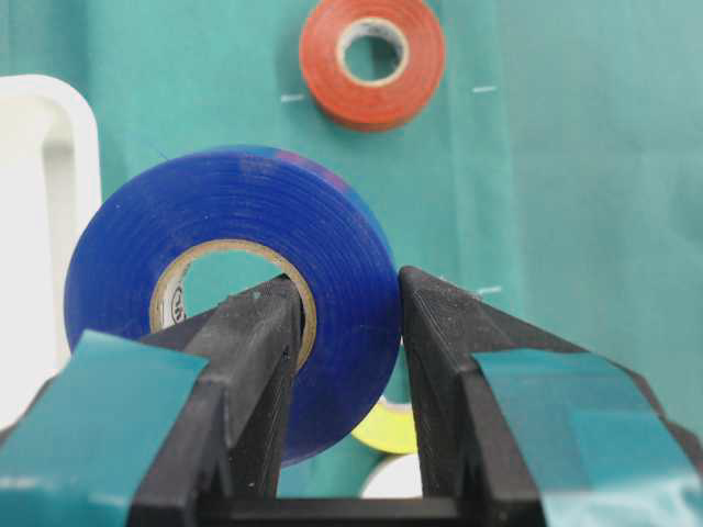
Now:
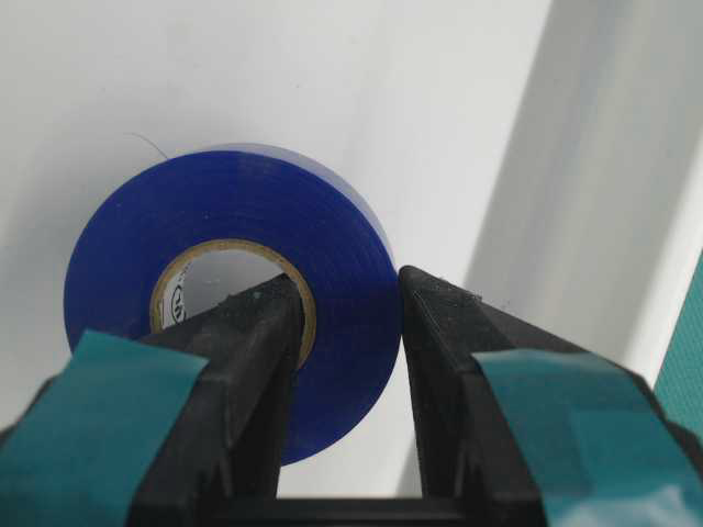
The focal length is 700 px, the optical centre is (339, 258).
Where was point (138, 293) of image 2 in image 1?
moved
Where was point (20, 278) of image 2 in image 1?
out of view
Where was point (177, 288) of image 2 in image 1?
moved
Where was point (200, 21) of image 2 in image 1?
out of view
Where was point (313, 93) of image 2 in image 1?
out of view
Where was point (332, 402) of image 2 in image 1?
moved
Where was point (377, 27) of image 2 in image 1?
out of view
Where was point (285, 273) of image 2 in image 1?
moved
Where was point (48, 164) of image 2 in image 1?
out of view
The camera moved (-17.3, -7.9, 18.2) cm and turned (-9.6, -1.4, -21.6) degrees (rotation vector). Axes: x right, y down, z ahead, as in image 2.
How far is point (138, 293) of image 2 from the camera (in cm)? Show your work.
Same point in image 1: it moved, so can't triangulate
Estimated depth: about 12.9 cm
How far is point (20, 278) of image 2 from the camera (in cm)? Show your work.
Same point in image 1: out of view, so can't triangulate
Estimated depth: about 19.1 cm
